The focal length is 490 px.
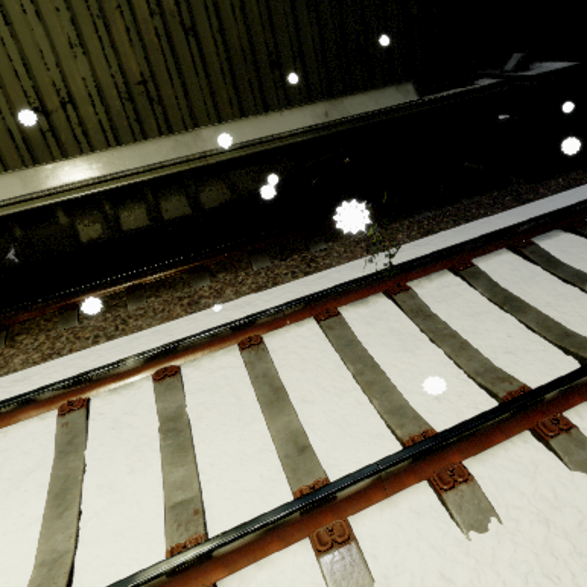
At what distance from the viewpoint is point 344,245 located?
6312mm

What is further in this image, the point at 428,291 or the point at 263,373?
the point at 428,291

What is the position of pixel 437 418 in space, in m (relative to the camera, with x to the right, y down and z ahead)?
(1.02, 0.87, 3.38)

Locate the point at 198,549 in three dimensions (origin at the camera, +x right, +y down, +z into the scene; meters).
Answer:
(-0.47, 1.32, 2.69)

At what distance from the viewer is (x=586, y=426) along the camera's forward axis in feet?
9.84

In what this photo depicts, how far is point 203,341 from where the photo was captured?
455 cm

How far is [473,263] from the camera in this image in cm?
484

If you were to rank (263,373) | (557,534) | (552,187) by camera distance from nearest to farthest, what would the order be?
1. (557,534)
2. (263,373)
3. (552,187)

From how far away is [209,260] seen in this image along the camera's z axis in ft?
21.1

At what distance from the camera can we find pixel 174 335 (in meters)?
5.29

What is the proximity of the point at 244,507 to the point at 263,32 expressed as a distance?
4.78 m

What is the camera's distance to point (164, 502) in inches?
131

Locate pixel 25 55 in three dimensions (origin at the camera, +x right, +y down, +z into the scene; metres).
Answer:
(-2.60, -2.35, 4.92)

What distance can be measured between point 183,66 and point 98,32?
2.79ft

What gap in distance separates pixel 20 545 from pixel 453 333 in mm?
3379

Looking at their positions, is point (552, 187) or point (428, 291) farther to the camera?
point (552, 187)

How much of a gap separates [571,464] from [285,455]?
1.79 meters

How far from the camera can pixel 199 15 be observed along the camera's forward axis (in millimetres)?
5144

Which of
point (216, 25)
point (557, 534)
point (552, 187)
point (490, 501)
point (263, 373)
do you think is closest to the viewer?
point (557, 534)

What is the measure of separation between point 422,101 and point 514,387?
4076 mm

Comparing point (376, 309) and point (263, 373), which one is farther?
point (376, 309)

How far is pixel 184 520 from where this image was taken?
3.12 m

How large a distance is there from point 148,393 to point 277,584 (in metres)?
2.12
